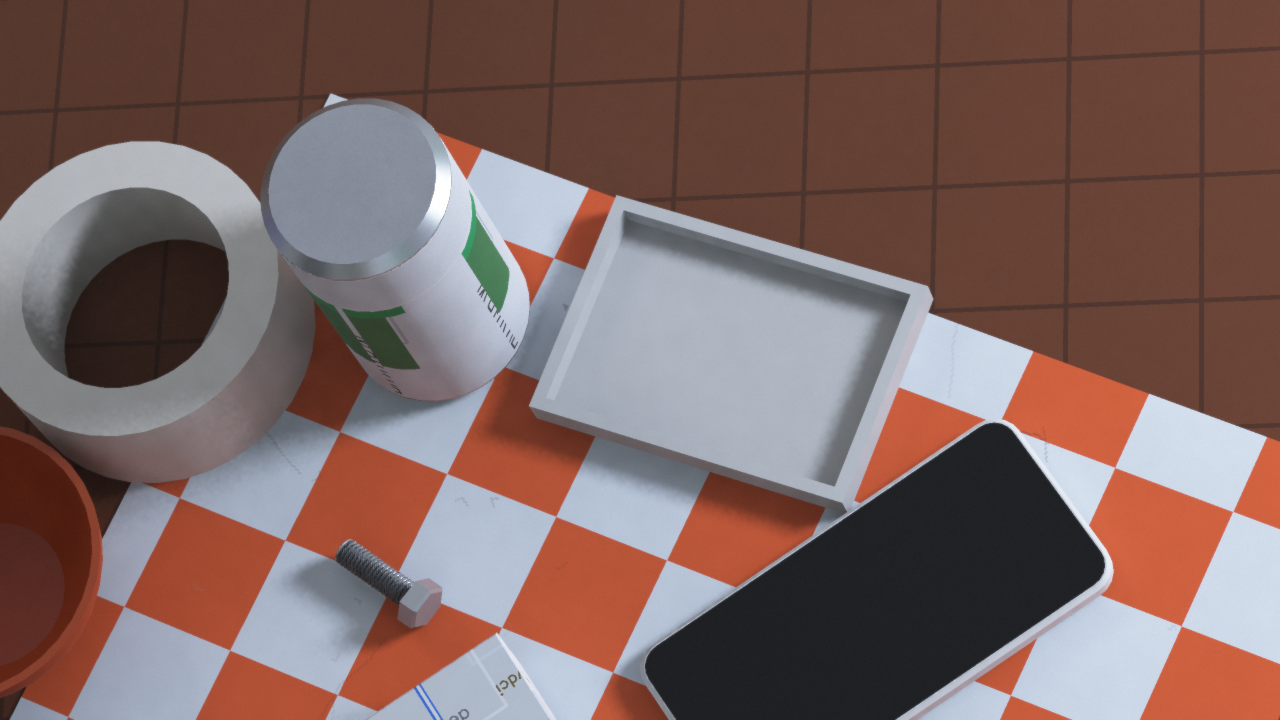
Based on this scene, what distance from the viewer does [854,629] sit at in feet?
5.655

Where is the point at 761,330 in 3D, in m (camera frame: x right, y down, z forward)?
(0.042, -0.010, 1.777)

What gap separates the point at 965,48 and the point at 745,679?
0.806 feet

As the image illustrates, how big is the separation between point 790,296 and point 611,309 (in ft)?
0.210

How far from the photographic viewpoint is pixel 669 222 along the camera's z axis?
1789mm

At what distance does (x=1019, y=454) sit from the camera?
1734mm

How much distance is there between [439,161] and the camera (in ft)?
5.560

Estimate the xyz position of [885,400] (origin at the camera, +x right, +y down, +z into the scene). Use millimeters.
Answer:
(84, 14, 1751)

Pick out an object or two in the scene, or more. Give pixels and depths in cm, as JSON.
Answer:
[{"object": "can", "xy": [395, 249], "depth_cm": 168.5}]

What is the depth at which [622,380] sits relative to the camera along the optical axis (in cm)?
178.1

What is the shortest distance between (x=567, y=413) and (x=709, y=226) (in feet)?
0.274

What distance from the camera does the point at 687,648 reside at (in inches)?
68.27

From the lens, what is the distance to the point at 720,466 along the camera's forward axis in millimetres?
1753

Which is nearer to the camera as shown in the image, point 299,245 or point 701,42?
point 299,245

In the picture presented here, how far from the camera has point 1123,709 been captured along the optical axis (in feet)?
5.584

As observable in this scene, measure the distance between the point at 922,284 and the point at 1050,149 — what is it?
0.217 ft
